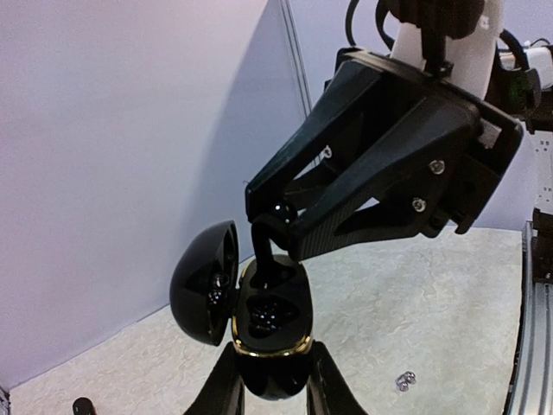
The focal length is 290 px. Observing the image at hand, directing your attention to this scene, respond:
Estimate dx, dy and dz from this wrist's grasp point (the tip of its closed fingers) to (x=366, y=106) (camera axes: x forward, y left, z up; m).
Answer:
(0.021, -0.038, 0.093)

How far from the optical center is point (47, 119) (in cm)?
47.1

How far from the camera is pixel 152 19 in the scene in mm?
602

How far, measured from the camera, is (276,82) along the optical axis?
0.94m

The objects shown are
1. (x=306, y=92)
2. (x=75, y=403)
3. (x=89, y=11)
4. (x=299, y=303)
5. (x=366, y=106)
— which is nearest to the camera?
(x=299, y=303)

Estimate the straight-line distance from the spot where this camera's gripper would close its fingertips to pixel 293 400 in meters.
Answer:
0.35

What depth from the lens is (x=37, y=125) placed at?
1.497 ft

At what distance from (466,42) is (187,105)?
71.0 centimetres

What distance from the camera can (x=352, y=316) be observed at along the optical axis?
51.2cm

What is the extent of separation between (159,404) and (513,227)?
0.96 metres

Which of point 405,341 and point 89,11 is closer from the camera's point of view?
point 405,341

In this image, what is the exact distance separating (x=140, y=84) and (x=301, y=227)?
684mm

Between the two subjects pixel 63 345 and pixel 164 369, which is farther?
pixel 63 345

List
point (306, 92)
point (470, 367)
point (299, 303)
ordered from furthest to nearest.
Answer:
point (306, 92)
point (470, 367)
point (299, 303)

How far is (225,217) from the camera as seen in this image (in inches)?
32.27

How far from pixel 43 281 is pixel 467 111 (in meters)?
0.71

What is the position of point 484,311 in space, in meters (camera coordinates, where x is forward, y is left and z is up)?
(0.408, -0.374, -0.192)

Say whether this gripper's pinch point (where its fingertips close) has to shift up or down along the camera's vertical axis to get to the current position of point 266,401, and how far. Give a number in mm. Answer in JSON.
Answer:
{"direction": "down", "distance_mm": 235}

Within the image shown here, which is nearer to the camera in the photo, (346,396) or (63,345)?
(346,396)

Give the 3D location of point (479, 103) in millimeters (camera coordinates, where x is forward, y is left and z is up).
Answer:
(99, -87, 42)

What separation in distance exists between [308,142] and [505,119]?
8.4 centimetres

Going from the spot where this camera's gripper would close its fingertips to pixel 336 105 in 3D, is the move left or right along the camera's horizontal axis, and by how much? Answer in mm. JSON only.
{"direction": "right", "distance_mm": 23}

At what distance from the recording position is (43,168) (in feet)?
1.56

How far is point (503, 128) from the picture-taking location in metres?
0.09

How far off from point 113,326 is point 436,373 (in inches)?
26.22

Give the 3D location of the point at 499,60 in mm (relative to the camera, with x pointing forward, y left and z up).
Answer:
(154, -165, 104)

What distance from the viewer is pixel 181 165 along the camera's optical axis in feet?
2.34
